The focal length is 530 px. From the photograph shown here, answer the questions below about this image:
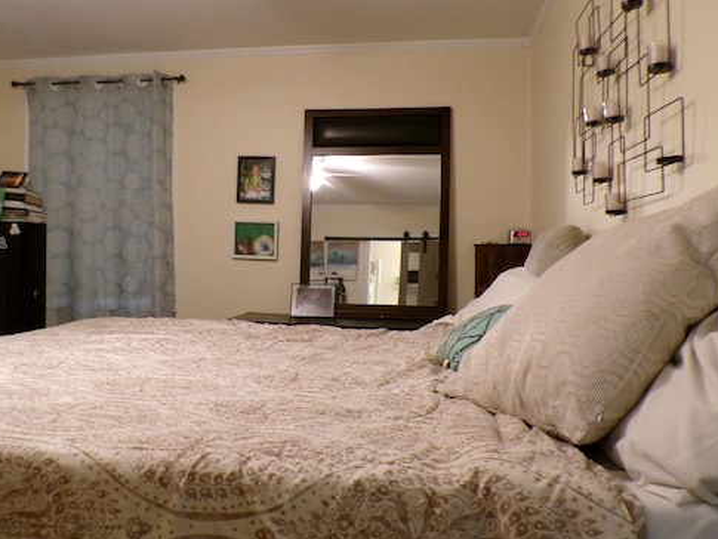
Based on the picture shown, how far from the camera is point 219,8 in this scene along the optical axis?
311 centimetres

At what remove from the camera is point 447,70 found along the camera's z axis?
360cm

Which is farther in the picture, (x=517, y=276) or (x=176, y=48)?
(x=176, y=48)

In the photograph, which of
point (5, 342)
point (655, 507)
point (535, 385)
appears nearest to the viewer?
point (655, 507)

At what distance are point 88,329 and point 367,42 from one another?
254 cm

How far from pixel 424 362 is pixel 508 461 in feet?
2.71

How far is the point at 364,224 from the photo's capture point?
3.58 m

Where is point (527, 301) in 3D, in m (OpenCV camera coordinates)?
(0.35, 0.07, 1.13)

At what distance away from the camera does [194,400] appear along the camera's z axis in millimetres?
1126

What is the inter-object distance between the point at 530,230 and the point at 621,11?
1.73 m

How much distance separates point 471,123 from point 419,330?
1806 mm

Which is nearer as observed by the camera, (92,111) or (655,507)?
(655,507)

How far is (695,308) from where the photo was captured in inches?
34.5

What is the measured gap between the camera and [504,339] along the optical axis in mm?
1078

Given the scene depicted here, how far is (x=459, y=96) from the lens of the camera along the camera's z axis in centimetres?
360

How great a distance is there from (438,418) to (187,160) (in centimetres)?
328

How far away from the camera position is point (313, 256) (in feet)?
11.9

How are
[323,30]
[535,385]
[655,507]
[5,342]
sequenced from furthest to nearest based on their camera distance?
[323,30] > [5,342] > [535,385] > [655,507]

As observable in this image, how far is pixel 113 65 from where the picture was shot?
380 cm

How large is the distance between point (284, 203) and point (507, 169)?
152 centimetres

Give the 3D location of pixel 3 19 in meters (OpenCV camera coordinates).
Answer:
(-2.20, -1.54, 3.20)

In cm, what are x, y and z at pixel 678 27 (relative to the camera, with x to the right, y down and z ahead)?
(86, -65, 149)
